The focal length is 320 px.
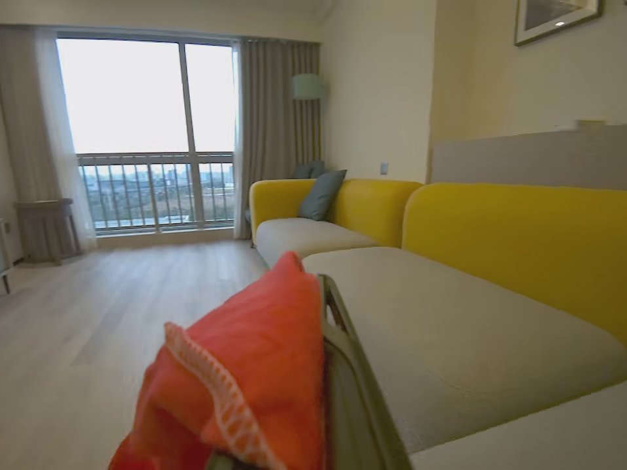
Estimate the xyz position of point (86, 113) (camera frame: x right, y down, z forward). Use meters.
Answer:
(-2.361, -1.268, 3.292)

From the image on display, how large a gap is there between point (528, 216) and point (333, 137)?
2.58 meters

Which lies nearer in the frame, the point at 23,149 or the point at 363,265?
the point at 363,265

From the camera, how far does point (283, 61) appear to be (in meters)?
3.59

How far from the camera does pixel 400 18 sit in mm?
2285

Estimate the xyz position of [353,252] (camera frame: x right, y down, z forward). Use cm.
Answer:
(19.1, 8.5, 154.8)

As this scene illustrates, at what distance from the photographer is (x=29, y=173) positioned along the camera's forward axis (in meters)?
2.94

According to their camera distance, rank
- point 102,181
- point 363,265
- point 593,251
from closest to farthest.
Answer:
point 593,251
point 363,265
point 102,181

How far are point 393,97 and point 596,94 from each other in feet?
3.98

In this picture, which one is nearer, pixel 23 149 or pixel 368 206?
pixel 368 206

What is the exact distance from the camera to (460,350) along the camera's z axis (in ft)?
2.34

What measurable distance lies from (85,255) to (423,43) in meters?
3.44

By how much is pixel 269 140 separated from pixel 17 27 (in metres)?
2.50

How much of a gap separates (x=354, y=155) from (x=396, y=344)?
95.26 inches

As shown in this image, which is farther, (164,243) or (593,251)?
(164,243)

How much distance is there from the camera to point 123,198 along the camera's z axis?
11.683 ft

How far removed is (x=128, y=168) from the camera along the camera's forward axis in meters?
3.52

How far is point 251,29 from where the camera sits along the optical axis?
11.182ft

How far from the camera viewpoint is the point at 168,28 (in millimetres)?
3168

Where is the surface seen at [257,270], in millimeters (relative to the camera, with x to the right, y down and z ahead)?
(-432, 277, 2483)

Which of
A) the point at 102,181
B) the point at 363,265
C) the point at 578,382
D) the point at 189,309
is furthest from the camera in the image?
the point at 102,181

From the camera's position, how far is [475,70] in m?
2.10

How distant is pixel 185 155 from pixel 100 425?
3173mm
